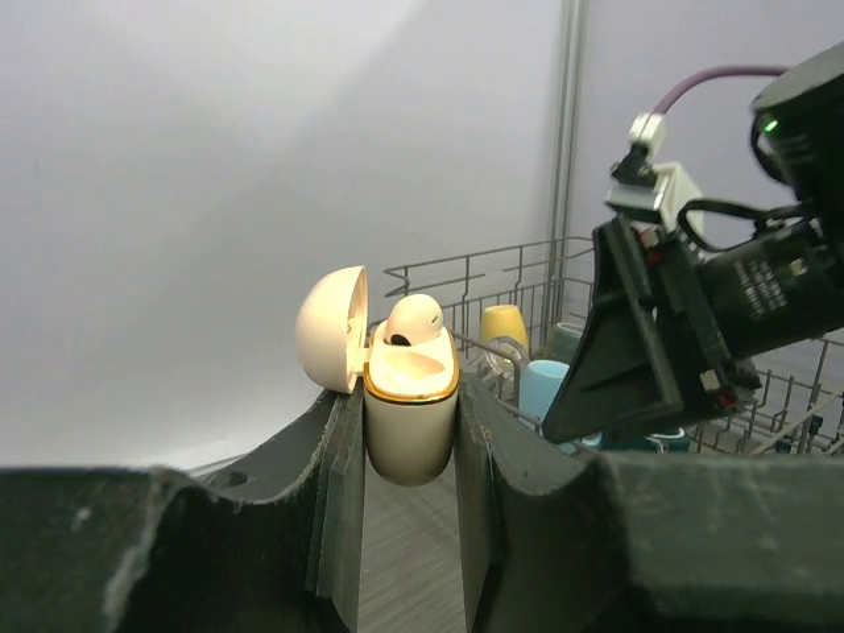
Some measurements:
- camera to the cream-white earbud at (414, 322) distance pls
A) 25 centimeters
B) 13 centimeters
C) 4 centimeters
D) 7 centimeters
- B
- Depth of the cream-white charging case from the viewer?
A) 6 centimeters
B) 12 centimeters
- B
